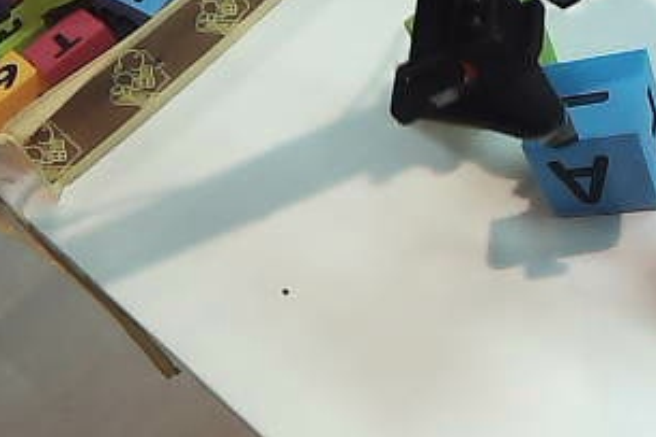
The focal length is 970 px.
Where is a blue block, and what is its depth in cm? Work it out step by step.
Pixel: (605, 173)
Endpoints: (586, 58), (603, 212)
Apparent size = √((603 - 586)² + (212 - 58)²) = 155 px
True size ≈ 6.8 cm
Distance from the camera = focal length × true size / apparent size = 970 × 6.8 / 155 = 42.6 cm
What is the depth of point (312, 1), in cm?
65.3
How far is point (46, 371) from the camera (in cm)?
175.6
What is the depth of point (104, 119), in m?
0.633
